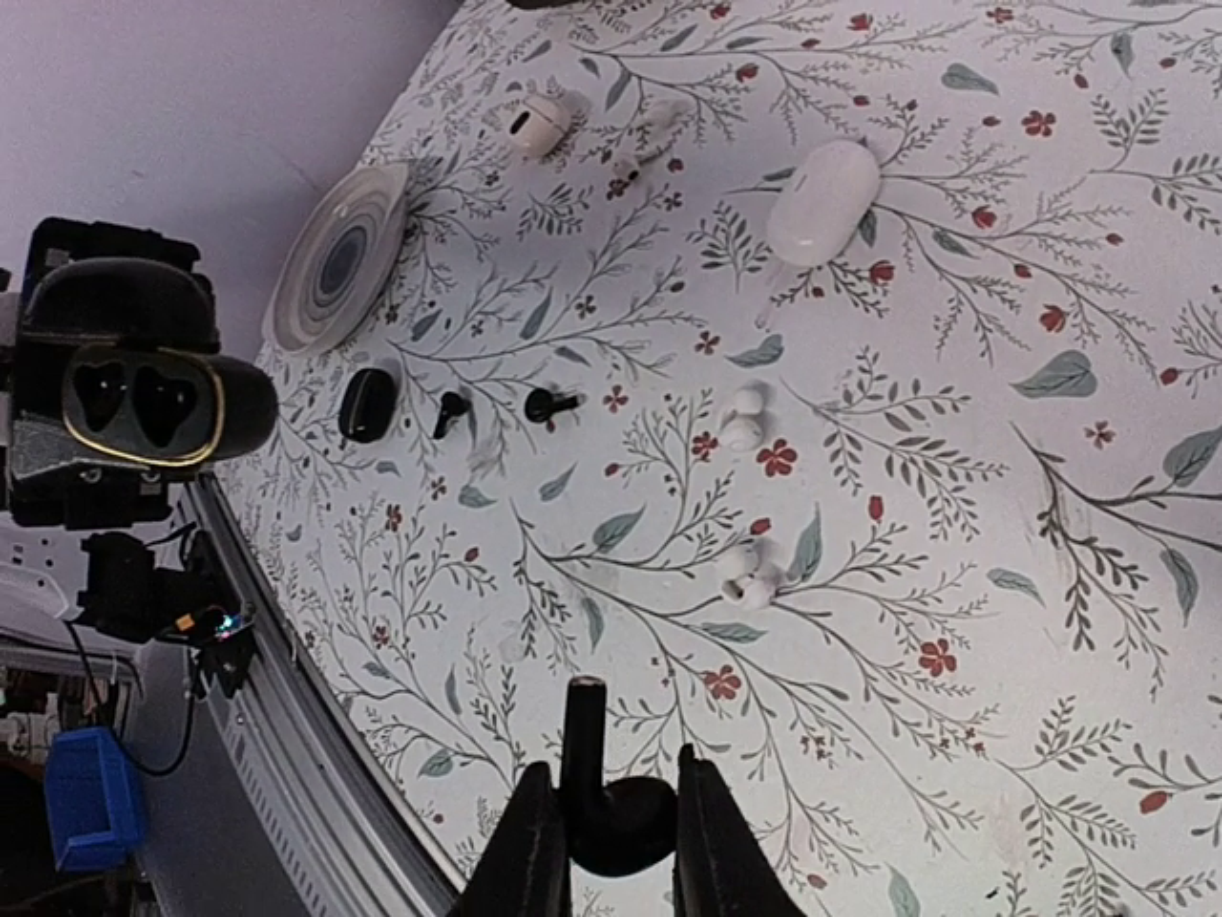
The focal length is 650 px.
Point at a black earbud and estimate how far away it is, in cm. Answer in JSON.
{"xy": [619, 826], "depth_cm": 7.5}
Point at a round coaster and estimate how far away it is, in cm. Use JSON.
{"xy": [340, 256], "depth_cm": 53.5}
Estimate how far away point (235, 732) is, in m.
0.474
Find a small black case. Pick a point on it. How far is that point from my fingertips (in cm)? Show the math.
Where the fingertips would meet: at (622, 788), depth ≈ 9.3 cm
Small black case: at (367, 402), depth ≈ 42.4 cm
Forward = object depth − fingertip depth = 42.4 − 9.3 = 33.1 cm
Right of the fingertips ≈ -17.0 cm
Down from the fingertips ≈ -8.8 cm
Total distance = √(forward² + right² + down²) = √(33.1² + (-17.0)² + (-8.8)²) = 38.2 cm
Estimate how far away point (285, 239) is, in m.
0.646
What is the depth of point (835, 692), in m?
0.227
